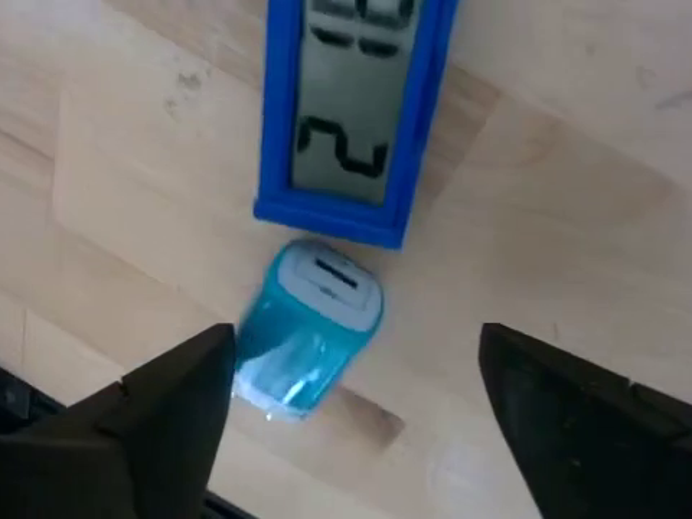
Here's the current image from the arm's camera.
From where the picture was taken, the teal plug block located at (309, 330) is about 0.104m away.
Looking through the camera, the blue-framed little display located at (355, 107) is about 0.096m away.
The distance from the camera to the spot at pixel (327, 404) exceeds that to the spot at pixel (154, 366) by 0.080m.
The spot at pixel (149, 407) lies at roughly 0.063m from the camera.
